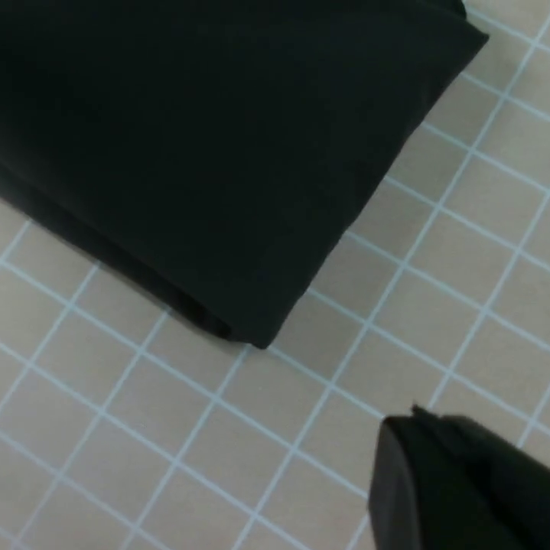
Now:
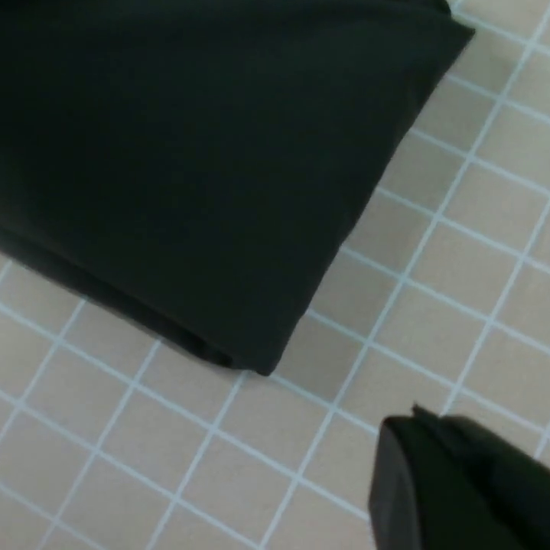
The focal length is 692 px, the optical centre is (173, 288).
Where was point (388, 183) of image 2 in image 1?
[395, 172]
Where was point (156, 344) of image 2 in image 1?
[163, 315]
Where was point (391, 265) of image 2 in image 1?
[393, 250]
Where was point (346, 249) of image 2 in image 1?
[350, 233]
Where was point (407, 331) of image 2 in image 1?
[405, 315]
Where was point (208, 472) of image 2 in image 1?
[208, 438]
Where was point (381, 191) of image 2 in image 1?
[387, 180]
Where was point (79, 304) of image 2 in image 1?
[92, 270]
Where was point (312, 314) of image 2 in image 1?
[314, 293]
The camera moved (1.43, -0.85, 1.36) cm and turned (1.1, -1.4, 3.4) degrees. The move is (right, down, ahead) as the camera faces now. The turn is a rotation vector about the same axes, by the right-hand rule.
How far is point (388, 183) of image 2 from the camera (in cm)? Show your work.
Same point in image 1: (395, 172)
Lens distortion: small
Without the rotation = (395, 172) rotated by (-1.1, 1.4, -3.4) degrees = (406, 171)
Parallax in x = 406 − 388 = 18 px
Pixels from centre = 406 − 173 = 233 px
Depth = (focal length × move right − pixels from centre × move ahead) ÷ parallax = (692 × 1.43 − 233 × 1.36) ÷ 18 = (989.56 − 316.88) ÷ 18 = 672.68 ÷ 18 = 37.4 cm
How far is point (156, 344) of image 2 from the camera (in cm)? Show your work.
Same point in image 1: (163, 315)
Lens distortion: small
Without the rotation = (163, 315) rotated by (-1.1, 1.4, -3.4) degrees = (182, 328)
Parallax in x = 182 − 156 = 26 px
Pixels from centre = 182 − 173 = 9 px
Depth = (focal length × move right − pixels from centre × move ahead) ÷ parallax = (692 × 1.43 − 9 × 1.36) ÷ 26 = (989.56 − 12.24) ÷ 26 = 977.32 ÷ 26 = 37.6 cm
